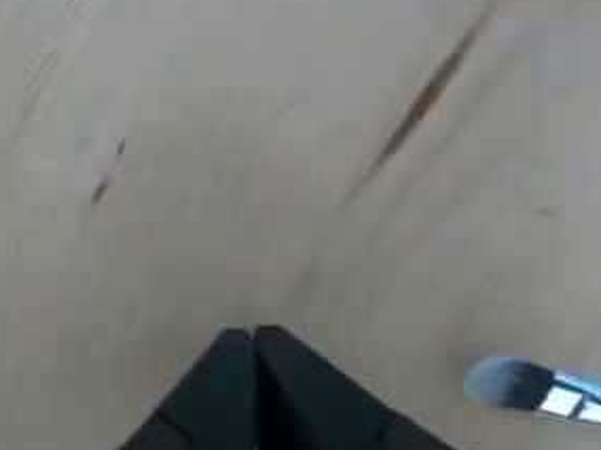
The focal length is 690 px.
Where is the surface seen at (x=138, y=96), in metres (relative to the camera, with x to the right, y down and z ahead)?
(-0.026, -0.021, 0.109)

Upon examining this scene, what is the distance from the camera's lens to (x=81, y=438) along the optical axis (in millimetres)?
108

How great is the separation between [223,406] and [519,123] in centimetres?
7.5

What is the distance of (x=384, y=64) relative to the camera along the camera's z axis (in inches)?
4.65

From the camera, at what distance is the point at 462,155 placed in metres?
0.12

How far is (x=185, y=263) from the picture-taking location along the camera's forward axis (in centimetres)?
11.2

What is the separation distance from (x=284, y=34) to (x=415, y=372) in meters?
0.06

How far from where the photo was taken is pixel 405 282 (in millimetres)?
120

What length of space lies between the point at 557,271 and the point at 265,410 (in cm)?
6.5

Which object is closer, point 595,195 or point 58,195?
point 58,195

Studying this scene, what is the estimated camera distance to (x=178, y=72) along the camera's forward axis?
0.11 metres

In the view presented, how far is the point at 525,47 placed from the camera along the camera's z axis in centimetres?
12.4

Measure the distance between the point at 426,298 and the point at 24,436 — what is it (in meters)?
0.07

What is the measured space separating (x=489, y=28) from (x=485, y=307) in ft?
0.15

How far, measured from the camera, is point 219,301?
113 millimetres

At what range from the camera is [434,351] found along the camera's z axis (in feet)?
0.40

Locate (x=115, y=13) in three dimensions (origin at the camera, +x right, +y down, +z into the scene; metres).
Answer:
(-0.030, -0.034, 0.108)

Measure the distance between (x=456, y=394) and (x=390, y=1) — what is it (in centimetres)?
6.7

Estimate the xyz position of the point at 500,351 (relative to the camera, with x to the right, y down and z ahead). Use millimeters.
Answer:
(33, 22, 124)
